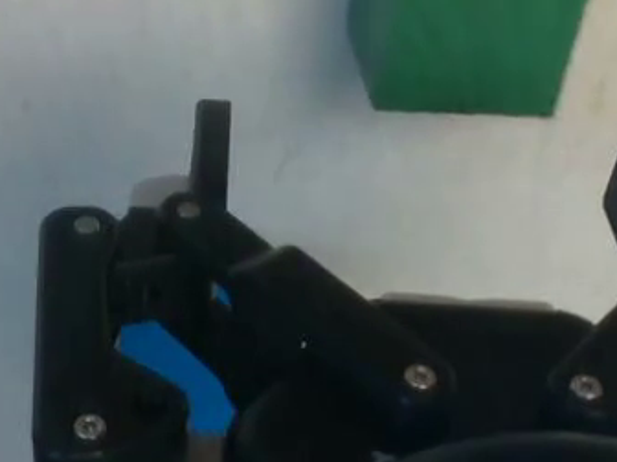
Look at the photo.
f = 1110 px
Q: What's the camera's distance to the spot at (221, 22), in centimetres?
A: approximately 32.8 centimetres
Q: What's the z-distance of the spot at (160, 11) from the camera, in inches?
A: approximately 12.7 inches
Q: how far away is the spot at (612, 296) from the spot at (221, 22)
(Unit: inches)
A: approximately 6.9 inches
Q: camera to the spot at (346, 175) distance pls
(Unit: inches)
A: approximately 14.3 inches
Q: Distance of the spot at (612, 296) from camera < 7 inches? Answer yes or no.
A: no
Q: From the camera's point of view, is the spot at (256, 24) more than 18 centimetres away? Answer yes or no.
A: yes
